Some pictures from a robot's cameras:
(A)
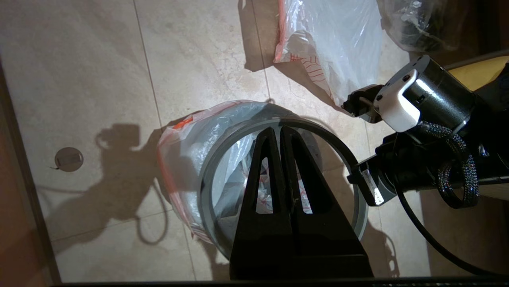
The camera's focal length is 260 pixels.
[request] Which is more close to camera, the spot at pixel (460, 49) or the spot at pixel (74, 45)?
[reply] the spot at pixel (74, 45)
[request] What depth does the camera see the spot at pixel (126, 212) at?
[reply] 66.0 centimetres
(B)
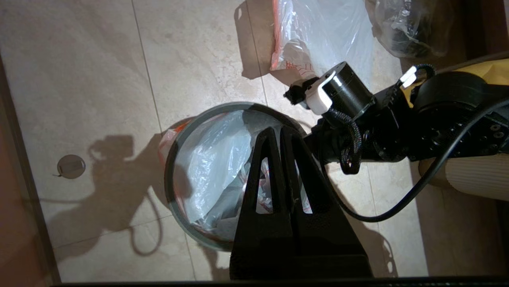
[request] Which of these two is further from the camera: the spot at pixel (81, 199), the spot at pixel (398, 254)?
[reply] the spot at pixel (398, 254)
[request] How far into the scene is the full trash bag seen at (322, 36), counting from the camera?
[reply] 54.0 centimetres
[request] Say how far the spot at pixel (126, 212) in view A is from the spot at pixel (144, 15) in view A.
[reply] 50.9 centimetres
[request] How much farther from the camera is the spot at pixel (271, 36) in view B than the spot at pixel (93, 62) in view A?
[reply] 13.4 centimetres
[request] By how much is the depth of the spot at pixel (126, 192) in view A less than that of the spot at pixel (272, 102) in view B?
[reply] 11.0 centimetres
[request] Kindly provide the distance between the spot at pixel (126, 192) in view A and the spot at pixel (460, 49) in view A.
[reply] 111.1 centimetres
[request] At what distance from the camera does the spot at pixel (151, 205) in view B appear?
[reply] 68.4 centimetres
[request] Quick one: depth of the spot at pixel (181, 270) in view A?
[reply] 69.6 centimetres
